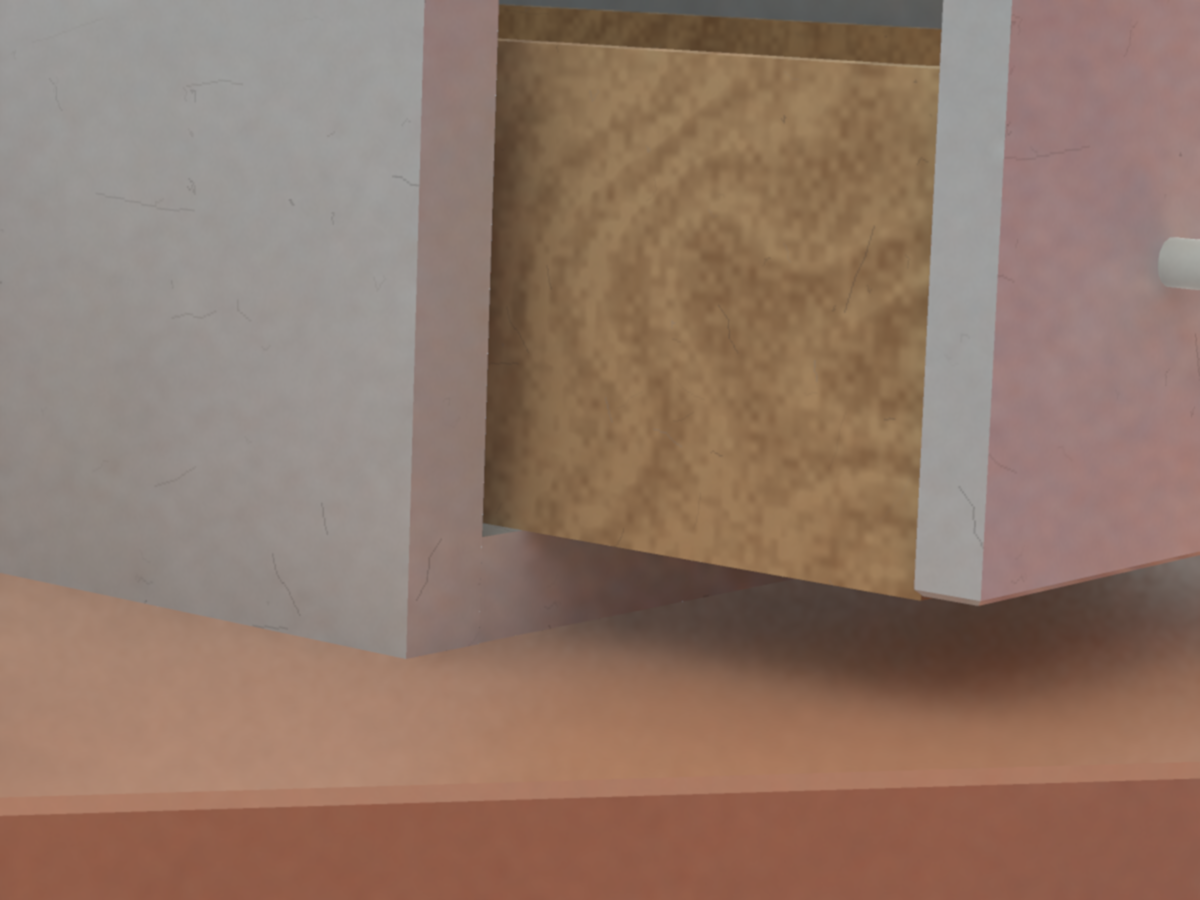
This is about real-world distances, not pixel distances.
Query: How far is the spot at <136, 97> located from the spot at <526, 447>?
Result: My estimate is 8.9 cm.
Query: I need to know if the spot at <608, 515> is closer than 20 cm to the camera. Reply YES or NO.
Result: NO
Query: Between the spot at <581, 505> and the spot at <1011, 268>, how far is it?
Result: Looks like 9.2 cm.
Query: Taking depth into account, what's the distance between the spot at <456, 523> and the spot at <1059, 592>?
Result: That's roughly 13.1 cm.
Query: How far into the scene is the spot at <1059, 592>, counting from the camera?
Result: 64.8 cm, roughly.
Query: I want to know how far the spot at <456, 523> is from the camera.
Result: 57.5 cm or so.
